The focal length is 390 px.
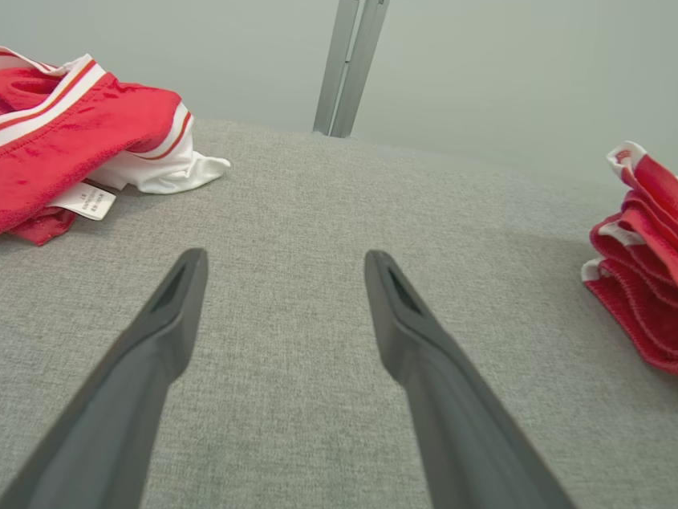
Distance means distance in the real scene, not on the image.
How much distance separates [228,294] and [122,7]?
2.037ft

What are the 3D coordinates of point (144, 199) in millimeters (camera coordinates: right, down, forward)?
(-132, -38, 250)

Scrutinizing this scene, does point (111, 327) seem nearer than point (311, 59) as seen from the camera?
Yes

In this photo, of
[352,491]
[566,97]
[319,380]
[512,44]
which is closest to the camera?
[352,491]

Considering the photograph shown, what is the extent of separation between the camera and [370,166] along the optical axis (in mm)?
370

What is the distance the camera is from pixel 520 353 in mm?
231

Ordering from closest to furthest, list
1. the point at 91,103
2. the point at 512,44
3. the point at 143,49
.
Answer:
the point at 91,103 → the point at 143,49 → the point at 512,44

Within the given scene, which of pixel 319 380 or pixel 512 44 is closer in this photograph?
pixel 319 380

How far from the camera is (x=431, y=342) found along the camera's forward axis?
0.267 feet

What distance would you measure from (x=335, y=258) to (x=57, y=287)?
0.159 metres

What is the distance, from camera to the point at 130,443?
0.195 feet

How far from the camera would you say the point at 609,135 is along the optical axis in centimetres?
84.5

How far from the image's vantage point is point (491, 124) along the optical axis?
2.610ft

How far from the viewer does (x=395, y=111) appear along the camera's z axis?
750mm

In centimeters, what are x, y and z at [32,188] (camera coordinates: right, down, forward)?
(-16.5, -3.6, 18.6)

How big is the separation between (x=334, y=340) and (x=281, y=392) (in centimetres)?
4.1

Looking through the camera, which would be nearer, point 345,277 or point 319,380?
point 319,380

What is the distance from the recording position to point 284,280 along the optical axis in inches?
8.88

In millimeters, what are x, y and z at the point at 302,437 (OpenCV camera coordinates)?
(-15, 77, 167)

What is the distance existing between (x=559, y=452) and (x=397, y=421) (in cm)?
7.6

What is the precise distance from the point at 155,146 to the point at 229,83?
0.510 m

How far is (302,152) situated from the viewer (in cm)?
36.5

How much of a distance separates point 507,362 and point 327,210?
0.482 ft
